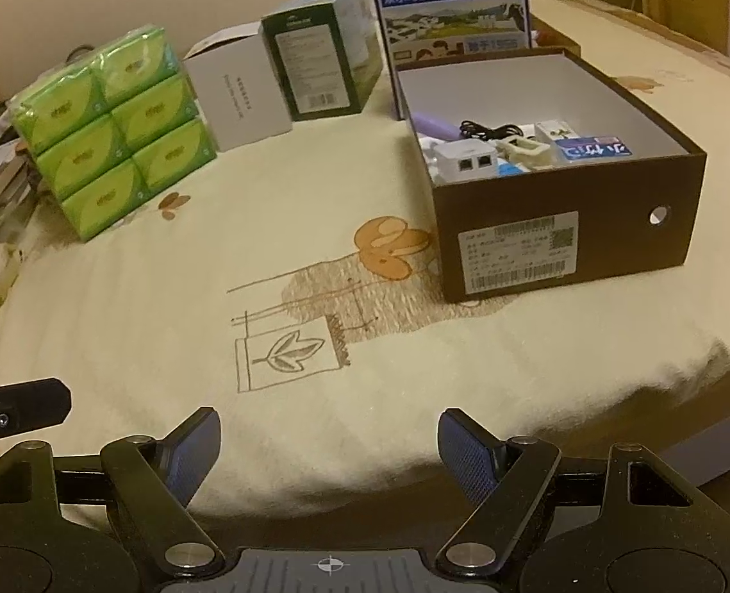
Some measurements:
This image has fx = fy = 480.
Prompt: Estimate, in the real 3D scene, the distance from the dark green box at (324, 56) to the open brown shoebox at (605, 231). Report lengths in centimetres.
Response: Close to 55.2 cm.

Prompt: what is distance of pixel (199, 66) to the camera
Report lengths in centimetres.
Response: Close to 67.2 cm.

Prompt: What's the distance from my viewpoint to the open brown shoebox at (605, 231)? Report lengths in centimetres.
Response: Roughly 36.3 cm.

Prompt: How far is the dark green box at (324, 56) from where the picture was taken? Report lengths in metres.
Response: It's roughly 0.713 m from the lens.

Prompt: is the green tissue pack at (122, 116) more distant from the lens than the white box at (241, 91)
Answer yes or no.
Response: No.

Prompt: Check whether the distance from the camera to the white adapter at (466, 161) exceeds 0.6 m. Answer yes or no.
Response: No.

